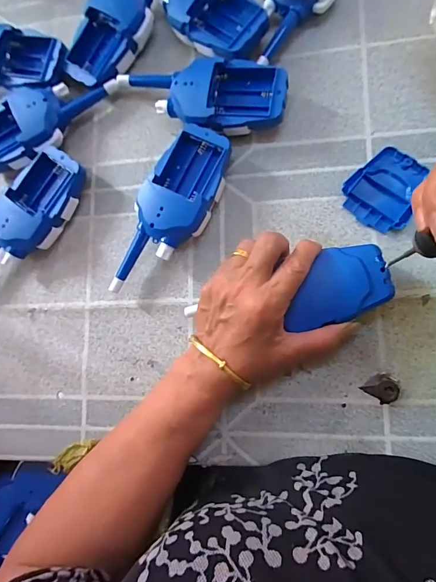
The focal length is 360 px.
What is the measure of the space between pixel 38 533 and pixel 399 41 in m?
0.505

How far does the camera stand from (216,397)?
0.272 meters

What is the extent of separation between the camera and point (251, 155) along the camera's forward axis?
0.334 meters

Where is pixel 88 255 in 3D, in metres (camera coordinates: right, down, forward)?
(-0.126, -0.035, 0.363)

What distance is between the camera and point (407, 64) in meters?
0.307

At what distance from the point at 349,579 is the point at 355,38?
40.9 centimetres

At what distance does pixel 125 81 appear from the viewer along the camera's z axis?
13.88 inches

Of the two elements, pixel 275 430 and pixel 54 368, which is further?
pixel 54 368

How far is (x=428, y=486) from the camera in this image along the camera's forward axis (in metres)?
0.223

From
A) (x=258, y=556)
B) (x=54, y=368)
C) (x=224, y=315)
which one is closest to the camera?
(x=258, y=556)

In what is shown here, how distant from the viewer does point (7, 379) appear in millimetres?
363

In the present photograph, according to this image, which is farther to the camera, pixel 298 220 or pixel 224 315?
pixel 298 220

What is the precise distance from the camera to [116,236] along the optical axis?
360 mm

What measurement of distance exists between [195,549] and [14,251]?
0.299 m

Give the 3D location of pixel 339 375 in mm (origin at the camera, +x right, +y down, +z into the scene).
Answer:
(104, 71, 296)

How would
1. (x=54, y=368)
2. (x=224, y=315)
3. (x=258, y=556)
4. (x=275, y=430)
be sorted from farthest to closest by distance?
(x=54, y=368)
(x=275, y=430)
(x=224, y=315)
(x=258, y=556)

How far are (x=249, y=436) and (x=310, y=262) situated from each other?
0.157 meters

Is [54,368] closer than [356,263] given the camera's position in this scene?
No

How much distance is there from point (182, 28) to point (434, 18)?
0.697ft

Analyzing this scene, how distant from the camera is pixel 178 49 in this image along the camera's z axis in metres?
0.368

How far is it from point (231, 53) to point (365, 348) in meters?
0.284

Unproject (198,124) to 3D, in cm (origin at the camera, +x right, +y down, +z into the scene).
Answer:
(-1.7, -15.0, 32.2)

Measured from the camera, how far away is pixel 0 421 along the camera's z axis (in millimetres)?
360
